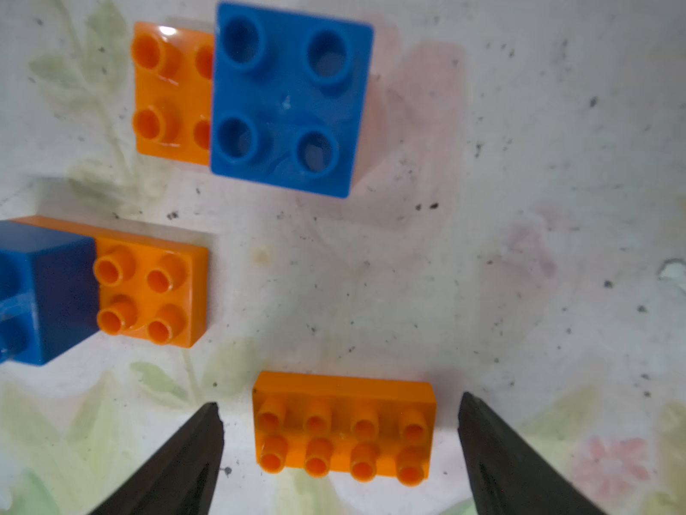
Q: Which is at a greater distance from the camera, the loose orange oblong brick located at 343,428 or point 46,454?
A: point 46,454
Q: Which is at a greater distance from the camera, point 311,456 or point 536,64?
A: point 311,456
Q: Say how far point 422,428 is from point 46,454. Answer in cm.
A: ~16.5 centimetres
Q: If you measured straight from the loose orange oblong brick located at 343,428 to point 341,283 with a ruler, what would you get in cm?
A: ~4.8 centimetres
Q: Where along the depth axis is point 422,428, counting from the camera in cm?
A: ~9.8 centimetres
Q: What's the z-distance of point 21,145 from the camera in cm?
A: ~9.4 centimetres
